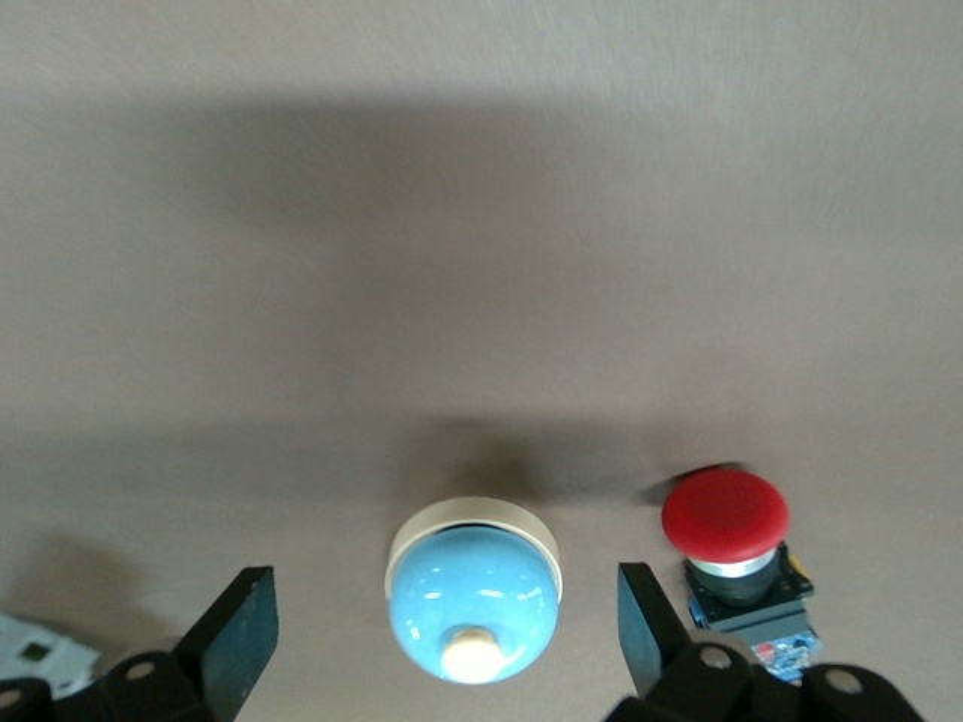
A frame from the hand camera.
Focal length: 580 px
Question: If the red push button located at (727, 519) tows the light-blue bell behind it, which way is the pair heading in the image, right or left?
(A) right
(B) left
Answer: (A) right

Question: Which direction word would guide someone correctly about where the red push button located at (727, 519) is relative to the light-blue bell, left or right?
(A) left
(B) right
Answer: (B) right

